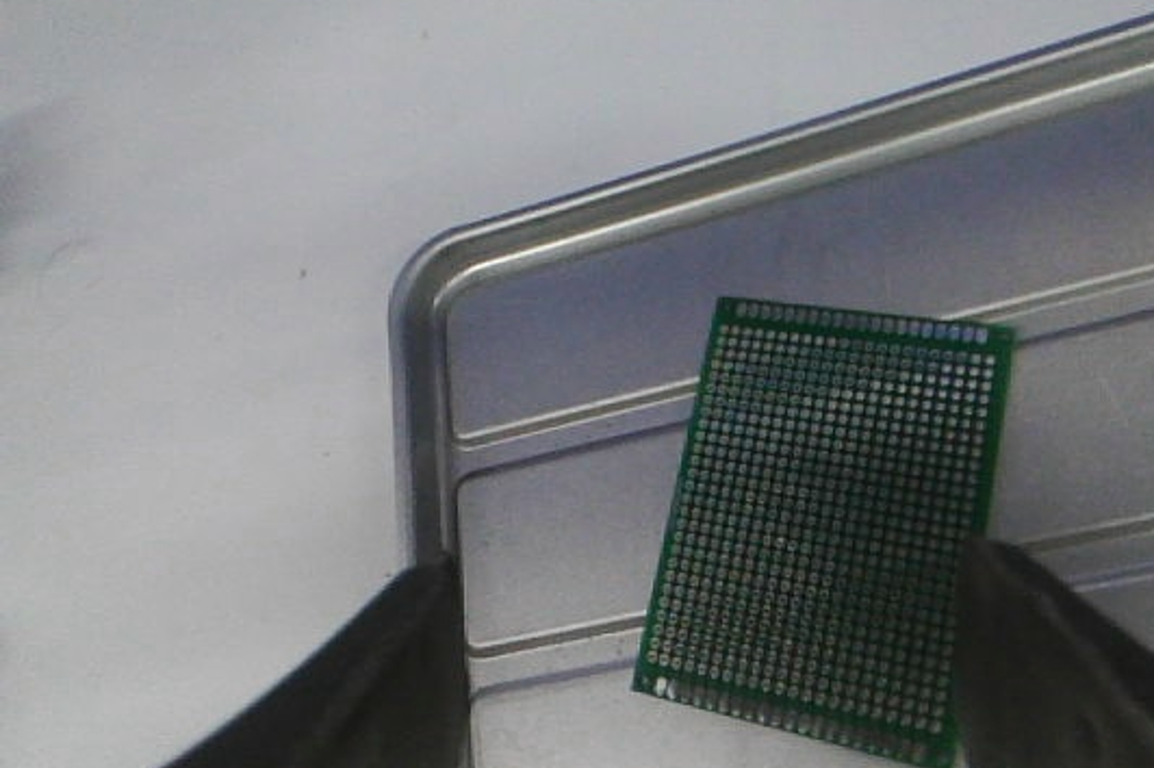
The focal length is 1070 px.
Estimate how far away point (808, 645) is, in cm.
19.6
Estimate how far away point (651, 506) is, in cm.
21.6
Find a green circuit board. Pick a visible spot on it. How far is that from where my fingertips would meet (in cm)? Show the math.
Where the fingertips would meet: pixel (714, 635), depth ≈ 11.7 cm
Green circuit board: pixel (840, 443), depth ≈ 20.6 cm
Ahead = object depth − fingertip depth = 20.6 − 11.7 = 8.9 cm
Right of the fingertips ≈ 2.7 cm
Down from the fingertips ≈ -1.2 cm
Straight-line distance = √(ahead² + right² + down²) = √(8.9² + 2.7² + (-1.2)²) = 9.4 cm
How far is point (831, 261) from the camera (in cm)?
22.0
